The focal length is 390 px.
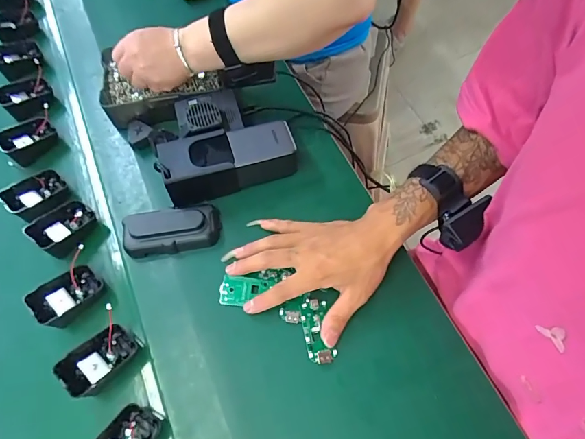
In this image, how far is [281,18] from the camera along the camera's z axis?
430 mm

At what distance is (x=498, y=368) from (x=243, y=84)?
44.7 cm

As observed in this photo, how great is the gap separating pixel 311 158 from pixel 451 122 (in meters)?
1.105

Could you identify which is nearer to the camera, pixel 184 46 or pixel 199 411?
pixel 199 411

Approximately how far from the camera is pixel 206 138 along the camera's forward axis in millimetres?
458

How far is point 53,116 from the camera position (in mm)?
573

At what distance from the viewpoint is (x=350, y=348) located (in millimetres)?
408

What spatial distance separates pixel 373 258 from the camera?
1.302 ft

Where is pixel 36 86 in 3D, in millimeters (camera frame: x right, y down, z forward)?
(-370, -192, 567)

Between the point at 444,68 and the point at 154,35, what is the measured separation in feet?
4.710

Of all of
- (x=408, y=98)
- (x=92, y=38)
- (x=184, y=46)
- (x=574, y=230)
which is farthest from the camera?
(x=408, y=98)

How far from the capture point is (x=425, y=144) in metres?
1.377

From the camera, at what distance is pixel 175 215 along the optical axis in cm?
44.8

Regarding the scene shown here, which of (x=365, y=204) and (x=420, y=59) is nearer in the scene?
(x=365, y=204)

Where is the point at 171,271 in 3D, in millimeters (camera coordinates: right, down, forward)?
(-135, 58, 438)

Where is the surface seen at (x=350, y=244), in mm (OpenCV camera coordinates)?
(59, 26, 403)

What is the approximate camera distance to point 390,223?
40.5 cm

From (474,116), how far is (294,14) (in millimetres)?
224

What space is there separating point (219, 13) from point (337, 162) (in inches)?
9.05

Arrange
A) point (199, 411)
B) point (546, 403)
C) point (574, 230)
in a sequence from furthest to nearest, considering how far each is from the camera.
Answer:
point (199, 411) → point (546, 403) → point (574, 230)

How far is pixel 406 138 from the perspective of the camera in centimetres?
137.4

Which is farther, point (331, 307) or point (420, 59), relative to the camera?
point (420, 59)

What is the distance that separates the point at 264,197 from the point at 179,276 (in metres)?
0.138
